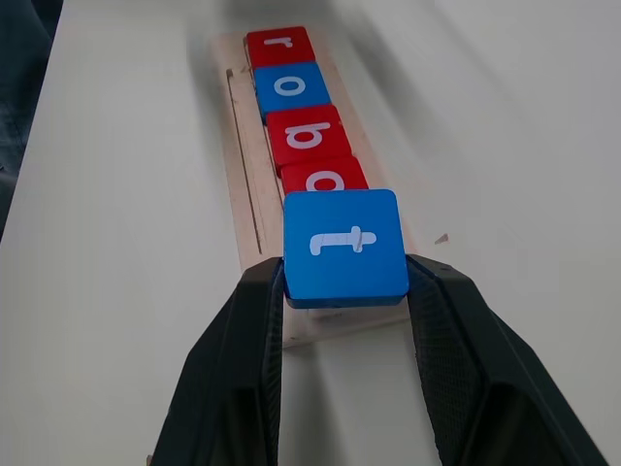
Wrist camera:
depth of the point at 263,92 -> Close to 6.7 in.
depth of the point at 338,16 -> Close to 9.1 in.
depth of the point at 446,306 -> Close to 2.8 in.
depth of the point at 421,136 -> Close to 7.0 in.
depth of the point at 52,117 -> Close to 7.5 in.
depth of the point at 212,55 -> Close to 8.4 in.
